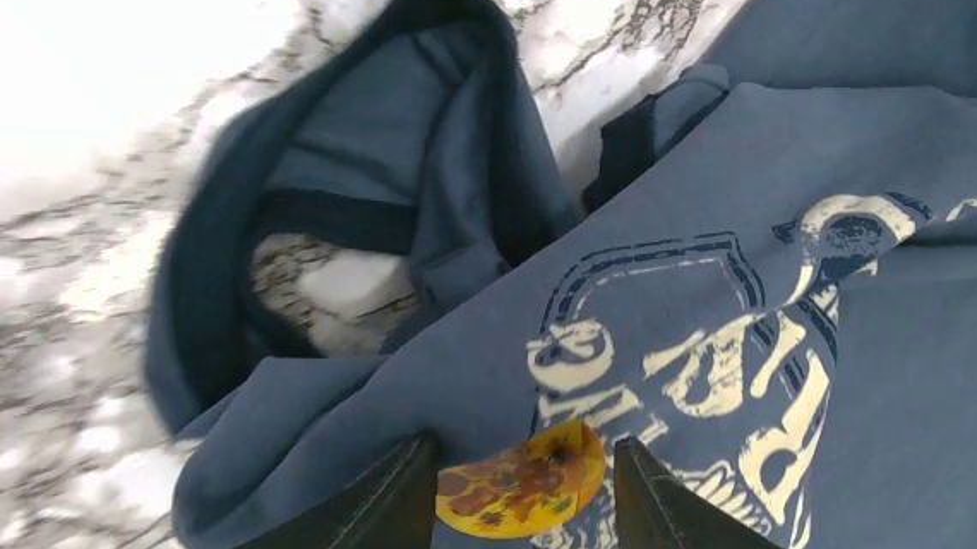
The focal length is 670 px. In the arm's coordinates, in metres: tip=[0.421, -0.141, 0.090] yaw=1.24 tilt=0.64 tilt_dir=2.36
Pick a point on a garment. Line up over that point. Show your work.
Garment: pixel (881, 105)
Where the gripper would land: (521, 447)
Offset right in the image ≈ 0.115 m
Offset up in the image ≈ 0.077 m
Image right, in the arm's axes = (cos(yaw), sin(yaw)) = (cos(1.24), sin(1.24)) = (0.325, 0.946)
Image up, in the arm's axes = (-sin(yaw), cos(yaw)) = (-0.946, 0.325)
Move = offset right × image right + offset up × image up = 0.115 × (0.325, 0.946) + 0.077 × (-0.946, 0.325) = (-0.035, 0.134) m
New position = tip + move = (0.421, -0.141) + (-0.035, 0.134) = (0.386, -0.007) m
Distance to move = √((-0.035)² + 0.134²) = 0.138 m
Lined up already (within 0.02 m)? 0.138 ≥ 0.02, so no
